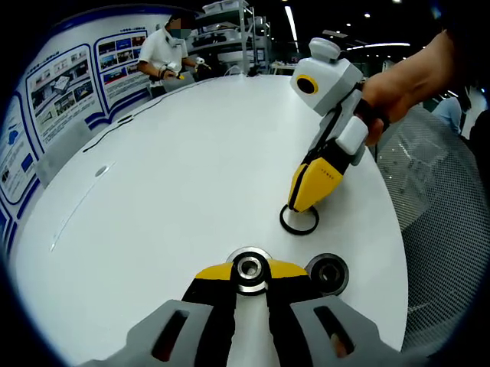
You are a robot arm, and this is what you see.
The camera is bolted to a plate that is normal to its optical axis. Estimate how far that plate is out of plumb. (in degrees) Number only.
44
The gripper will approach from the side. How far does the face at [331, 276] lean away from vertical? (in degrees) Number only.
89
